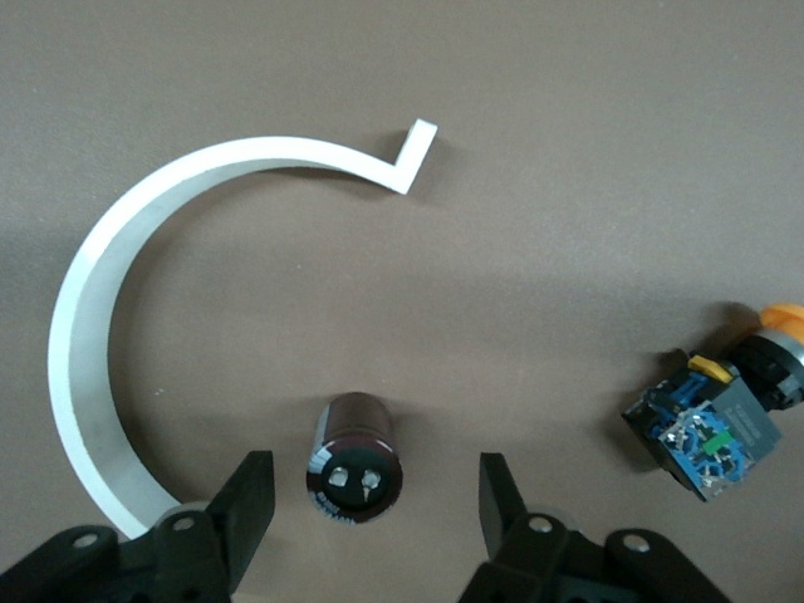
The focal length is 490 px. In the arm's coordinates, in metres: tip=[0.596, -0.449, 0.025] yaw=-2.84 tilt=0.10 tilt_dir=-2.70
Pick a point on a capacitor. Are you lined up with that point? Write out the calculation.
Capacitor: at (356, 472)
Where the gripper would land: (375, 491)
Offset right in the picture ≈ -0.005 m
Offset up in the picture ≈ 0.013 m
Picture right, in the arm's axes = (cos(yaw), sin(yaw)) = (cos(-2.84), sin(-2.84)) = (-0.955, -0.297)
Picture up, in the arm's axes = (-sin(yaw), cos(yaw)) = (0.297, -0.955)
Move = offset right · picture right + offset up · picture up = -0.005 · (-0.955, -0.297) + 0.013 · (0.297, -0.955) = (0.009, -0.011) m
New position = tip + move = (0.596, -0.449) + (0.009, -0.011) = (0.605, -0.460) m
Length of the move = √(0.009² + (-0.011)²) = 0.014 m
Lined up (within 0.02 m)? 0.014 < 0.02, so yes
